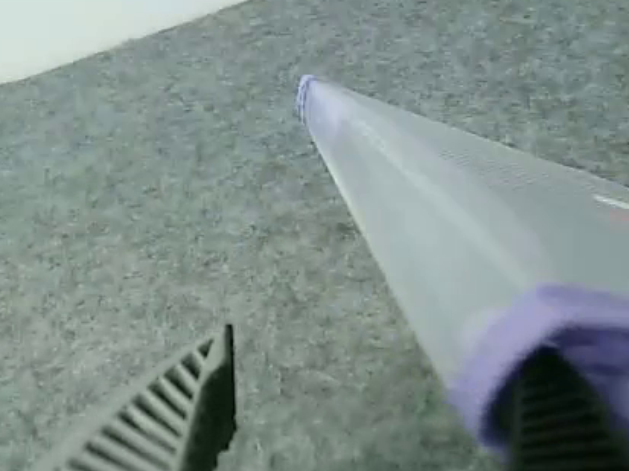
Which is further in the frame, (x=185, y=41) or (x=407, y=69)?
(x=185, y=41)

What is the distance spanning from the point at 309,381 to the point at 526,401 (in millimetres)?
180

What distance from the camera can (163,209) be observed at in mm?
362

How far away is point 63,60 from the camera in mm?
474

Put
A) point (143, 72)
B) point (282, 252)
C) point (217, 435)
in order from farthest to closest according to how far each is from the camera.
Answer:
point (143, 72) > point (282, 252) > point (217, 435)

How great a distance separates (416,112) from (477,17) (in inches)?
3.69

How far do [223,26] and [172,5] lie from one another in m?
0.04

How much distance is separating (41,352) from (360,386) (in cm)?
14.8

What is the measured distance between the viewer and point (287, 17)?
0.47 m

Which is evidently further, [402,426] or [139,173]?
[139,173]

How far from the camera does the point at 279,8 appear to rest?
47.5 centimetres

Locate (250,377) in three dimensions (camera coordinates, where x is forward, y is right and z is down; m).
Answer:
(0.286, -0.027, 0.059)

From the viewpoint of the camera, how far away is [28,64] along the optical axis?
0.47 metres

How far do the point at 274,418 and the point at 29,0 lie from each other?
32.9 cm

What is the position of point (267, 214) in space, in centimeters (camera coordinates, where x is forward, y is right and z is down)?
(34.7, -2.4, -1.1)

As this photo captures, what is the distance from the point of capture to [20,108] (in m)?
0.45

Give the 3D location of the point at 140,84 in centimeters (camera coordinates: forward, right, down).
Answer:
(44.3, -11.3, -9.8)

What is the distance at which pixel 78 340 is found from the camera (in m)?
0.31

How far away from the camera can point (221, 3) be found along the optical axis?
19.16 inches

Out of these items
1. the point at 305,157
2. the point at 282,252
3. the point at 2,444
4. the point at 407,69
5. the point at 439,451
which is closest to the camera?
the point at 439,451

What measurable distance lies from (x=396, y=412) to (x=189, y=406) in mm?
172

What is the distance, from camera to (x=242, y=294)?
315 millimetres
